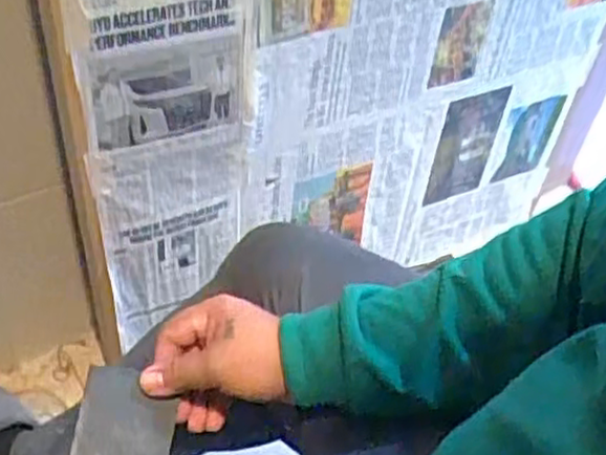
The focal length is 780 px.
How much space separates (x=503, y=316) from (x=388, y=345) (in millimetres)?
75

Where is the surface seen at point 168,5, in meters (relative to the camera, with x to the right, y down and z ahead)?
(-0.111, -0.183, 0.650)

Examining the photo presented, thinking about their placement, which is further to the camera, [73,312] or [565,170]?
[565,170]

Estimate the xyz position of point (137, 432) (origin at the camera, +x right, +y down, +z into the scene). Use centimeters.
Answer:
(-11.8, 14.7, 55.0)

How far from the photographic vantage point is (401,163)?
0.947m

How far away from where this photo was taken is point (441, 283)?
0.506 meters

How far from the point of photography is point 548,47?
941 mm

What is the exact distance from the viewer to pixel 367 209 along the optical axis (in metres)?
0.974

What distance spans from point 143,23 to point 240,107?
0.461 ft

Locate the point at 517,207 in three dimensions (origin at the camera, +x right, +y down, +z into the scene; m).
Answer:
(0.322, -0.031, 1.164)

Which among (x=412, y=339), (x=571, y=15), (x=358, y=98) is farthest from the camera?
(x=571, y=15)

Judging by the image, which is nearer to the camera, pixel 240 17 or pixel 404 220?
pixel 240 17

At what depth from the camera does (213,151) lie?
78.4 cm

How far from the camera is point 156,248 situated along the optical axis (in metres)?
0.844

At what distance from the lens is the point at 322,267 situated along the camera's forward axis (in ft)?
2.046

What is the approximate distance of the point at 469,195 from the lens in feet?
3.504

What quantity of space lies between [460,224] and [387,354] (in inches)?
26.10

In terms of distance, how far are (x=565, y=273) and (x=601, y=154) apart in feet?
4.570

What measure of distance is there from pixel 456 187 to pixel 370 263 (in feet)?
1.448

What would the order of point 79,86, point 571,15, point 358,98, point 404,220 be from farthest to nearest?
point 404,220
point 571,15
point 358,98
point 79,86

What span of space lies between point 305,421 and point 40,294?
56.7 centimetres

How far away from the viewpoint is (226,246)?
0.885 m

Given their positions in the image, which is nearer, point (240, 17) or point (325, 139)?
point (240, 17)
